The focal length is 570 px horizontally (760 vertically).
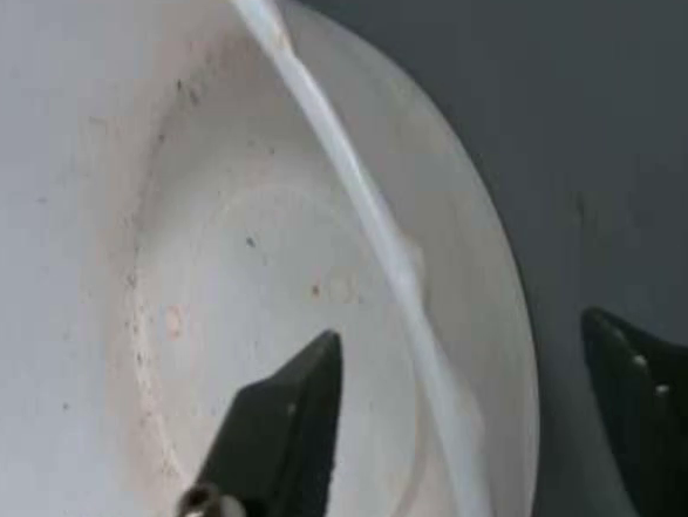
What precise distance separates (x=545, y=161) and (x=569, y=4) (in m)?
0.04

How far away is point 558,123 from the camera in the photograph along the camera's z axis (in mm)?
184

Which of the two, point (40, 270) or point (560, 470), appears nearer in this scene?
point (560, 470)

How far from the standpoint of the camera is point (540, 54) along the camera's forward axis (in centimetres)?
18.3

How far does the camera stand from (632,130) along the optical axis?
171 mm

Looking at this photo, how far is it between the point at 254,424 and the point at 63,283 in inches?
7.47

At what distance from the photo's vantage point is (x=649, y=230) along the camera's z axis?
171 millimetres

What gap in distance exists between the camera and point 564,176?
18.5cm

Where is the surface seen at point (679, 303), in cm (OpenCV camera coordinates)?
(10.6, 1.0, 16.7)

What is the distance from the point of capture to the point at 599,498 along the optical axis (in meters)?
0.19

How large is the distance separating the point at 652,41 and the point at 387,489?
15.5cm

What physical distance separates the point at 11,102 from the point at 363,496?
0.18 meters

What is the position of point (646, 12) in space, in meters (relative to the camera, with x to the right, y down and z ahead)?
(0.091, -0.056, 0.164)

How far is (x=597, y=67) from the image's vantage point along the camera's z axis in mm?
175

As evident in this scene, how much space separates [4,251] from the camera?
25.3cm

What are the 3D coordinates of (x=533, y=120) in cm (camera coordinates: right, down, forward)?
(6.4, -3.5, 18.7)

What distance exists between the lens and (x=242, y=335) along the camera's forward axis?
0.816 feet
